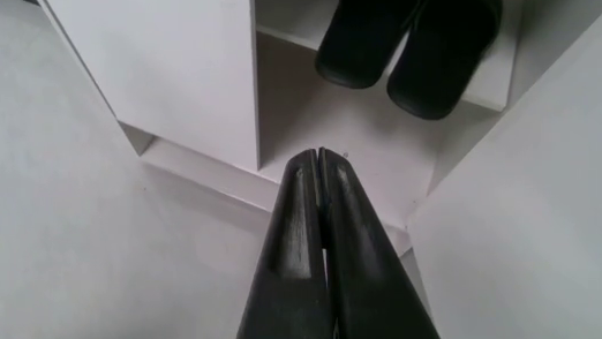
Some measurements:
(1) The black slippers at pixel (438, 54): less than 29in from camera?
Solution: Yes
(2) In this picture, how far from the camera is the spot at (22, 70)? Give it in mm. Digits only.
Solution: 874
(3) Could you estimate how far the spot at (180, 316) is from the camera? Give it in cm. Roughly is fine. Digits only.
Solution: 61
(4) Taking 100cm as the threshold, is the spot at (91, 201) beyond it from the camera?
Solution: No
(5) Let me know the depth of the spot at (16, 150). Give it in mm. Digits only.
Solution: 765
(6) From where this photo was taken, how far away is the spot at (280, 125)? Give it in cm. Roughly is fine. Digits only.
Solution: 68
